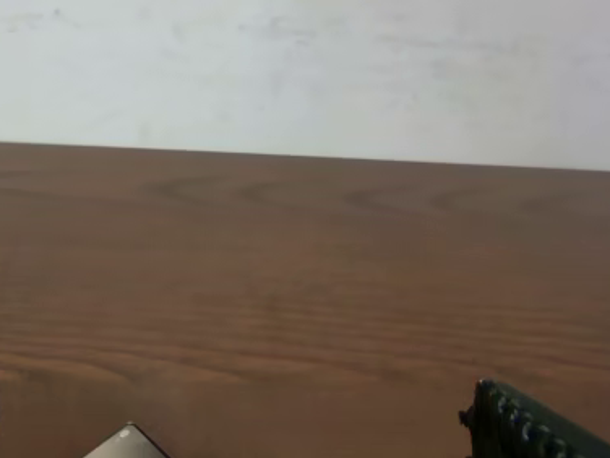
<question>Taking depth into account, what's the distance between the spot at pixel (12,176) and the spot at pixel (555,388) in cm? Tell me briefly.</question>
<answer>Roughly 49.7 cm in a straight line.</answer>
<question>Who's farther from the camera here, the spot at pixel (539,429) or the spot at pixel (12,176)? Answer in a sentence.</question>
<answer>My answer is the spot at pixel (12,176).</answer>
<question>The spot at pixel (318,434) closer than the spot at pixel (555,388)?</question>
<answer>Yes.</answer>
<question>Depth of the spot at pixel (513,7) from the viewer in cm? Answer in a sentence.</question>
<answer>The camera is 59.1 cm from the spot at pixel (513,7).</answer>
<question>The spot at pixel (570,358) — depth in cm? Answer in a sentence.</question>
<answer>The depth is 39.1 cm.</answer>
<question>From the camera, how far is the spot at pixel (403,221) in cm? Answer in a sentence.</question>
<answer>Its depth is about 53.0 cm.</answer>
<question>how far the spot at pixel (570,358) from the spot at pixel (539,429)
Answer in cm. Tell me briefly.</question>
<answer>Close to 35.2 cm.</answer>
